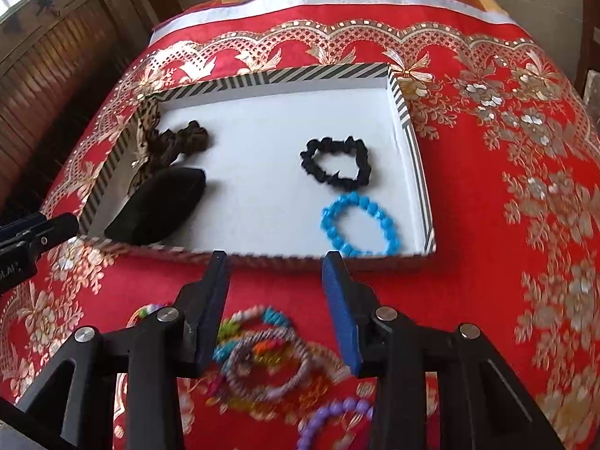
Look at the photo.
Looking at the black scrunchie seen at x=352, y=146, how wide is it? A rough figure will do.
6 cm

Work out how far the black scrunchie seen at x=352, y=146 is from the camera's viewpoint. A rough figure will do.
26 cm

